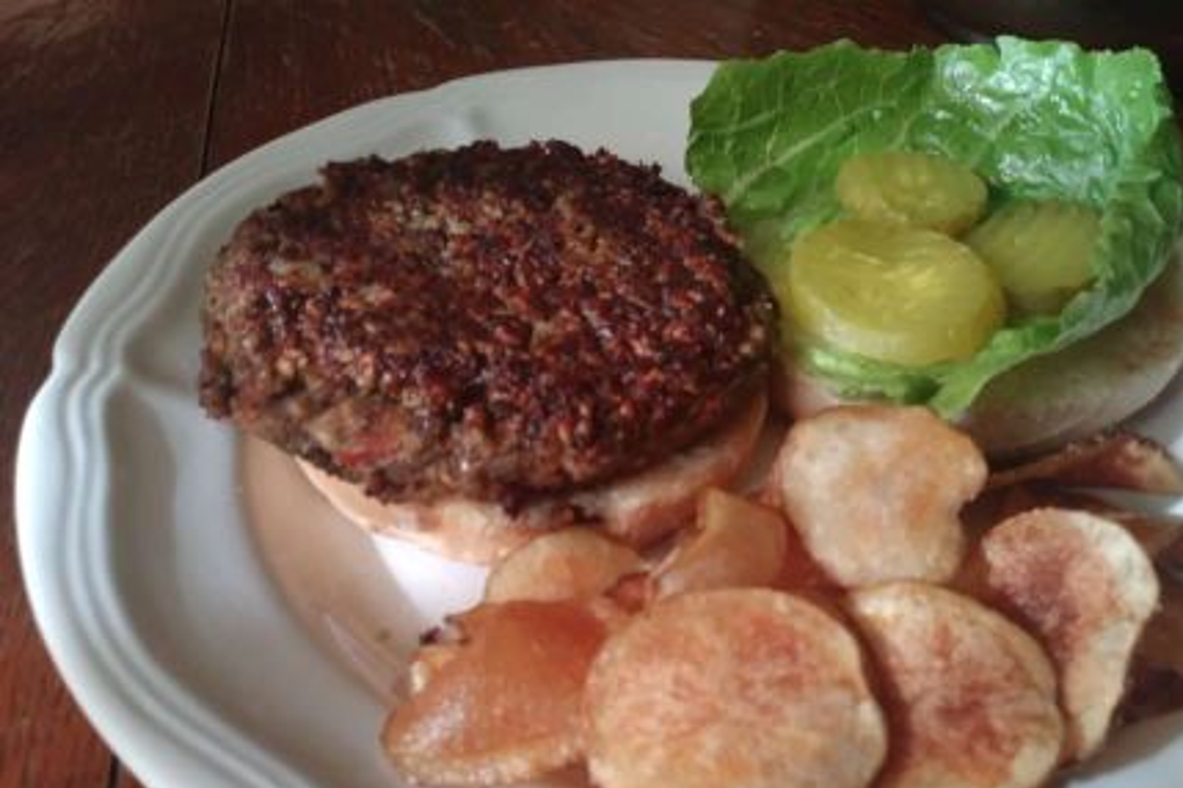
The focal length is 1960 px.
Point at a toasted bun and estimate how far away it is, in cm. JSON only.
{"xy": [591, 505], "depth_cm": 35.9}
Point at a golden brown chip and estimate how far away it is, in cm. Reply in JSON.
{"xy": [732, 714], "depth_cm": 30.4}
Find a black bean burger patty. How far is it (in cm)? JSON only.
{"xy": [483, 323], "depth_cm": 36.5}
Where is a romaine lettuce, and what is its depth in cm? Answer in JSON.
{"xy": [974, 128], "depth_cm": 45.4}
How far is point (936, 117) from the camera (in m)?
0.46
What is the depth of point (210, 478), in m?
0.37
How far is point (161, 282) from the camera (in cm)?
39.7
